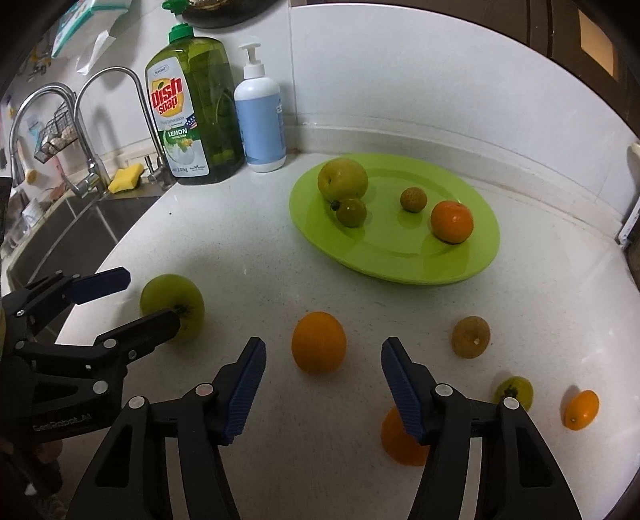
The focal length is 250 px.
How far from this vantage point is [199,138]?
0.25m

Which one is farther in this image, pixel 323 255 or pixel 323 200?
pixel 323 200

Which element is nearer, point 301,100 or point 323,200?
point 323,200

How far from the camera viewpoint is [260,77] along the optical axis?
0.23 meters

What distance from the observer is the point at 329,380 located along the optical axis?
5.69 inches

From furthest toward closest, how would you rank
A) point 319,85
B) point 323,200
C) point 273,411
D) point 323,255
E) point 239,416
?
point 319,85 → point 323,200 → point 323,255 → point 273,411 → point 239,416

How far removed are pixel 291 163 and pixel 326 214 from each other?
0.16 metres

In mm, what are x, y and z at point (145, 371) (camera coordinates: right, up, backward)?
(-137, -74, -144)

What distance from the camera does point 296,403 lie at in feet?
0.45

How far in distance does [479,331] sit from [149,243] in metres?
0.33

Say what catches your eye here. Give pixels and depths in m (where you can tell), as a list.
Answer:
- loose orange [318,347]: 0.132 m
- brown fruit [472,337]: 0.134 m
- small green fruit [515,393]: 0.103 m
- green apple [173,303]
- little oval orange fruit [582,410]

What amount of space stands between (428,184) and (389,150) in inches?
3.68

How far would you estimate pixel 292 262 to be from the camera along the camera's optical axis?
209 millimetres

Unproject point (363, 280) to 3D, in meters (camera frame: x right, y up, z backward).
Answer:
(0.032, -0.004, -0.194)

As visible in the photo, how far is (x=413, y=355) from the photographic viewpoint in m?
0.15

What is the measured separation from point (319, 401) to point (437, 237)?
179 millimetres

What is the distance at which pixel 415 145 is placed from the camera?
0.31 meters

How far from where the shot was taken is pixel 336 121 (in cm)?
32.1
